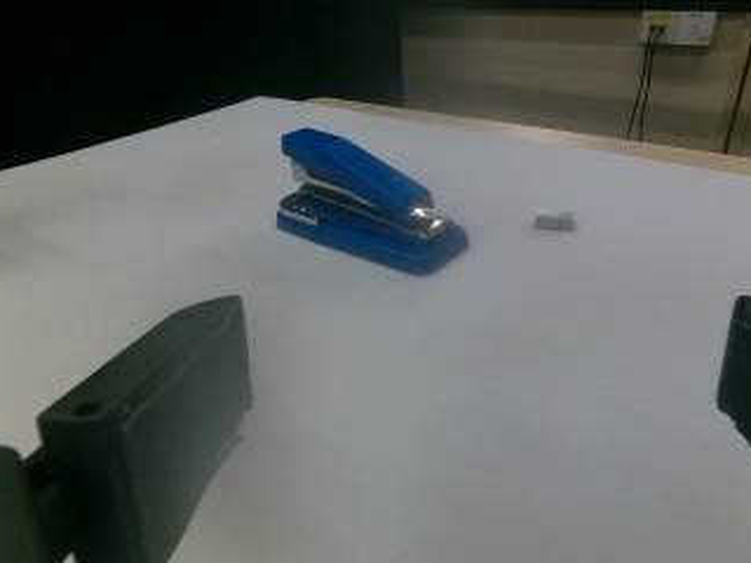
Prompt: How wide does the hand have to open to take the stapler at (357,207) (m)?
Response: ~0.06m.

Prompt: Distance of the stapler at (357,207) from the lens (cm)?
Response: ~32cm.

